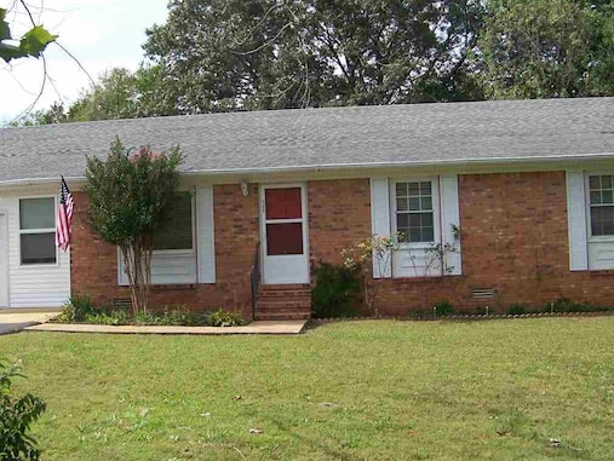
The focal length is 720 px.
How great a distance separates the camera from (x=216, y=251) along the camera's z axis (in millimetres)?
14466

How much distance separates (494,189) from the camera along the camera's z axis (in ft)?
47.3

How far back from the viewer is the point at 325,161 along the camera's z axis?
1427 centimetres

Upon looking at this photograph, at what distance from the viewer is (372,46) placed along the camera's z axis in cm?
3045

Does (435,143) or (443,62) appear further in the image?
(443,62)

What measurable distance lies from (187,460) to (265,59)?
2323 centimetres

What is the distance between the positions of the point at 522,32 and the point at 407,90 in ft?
21.1

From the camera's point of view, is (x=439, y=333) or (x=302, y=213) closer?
(x=439, y=333)

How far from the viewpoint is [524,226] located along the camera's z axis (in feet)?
47.2

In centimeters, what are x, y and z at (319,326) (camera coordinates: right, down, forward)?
(21, 166, 1266)

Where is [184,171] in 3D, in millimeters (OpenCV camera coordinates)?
(-2395, -1162, 14087)

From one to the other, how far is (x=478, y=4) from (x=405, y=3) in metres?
3.12

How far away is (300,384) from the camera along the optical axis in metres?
7.82

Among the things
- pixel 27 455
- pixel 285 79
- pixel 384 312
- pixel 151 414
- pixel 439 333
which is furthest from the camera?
pixel 285 79

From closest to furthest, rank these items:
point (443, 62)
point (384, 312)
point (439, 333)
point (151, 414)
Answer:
point (151, 414) < point (439, 333) < point (384, 312) < point (443, 62)

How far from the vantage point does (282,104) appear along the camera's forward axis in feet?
93.9

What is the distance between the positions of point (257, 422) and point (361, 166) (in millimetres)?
8311

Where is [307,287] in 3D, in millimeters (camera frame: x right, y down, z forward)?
(-3, 1121, 14367)

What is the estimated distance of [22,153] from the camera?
1669 centimetres

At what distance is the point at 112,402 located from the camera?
7211 millimetres

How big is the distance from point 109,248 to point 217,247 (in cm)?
223

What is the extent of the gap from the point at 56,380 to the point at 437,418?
14.2ft
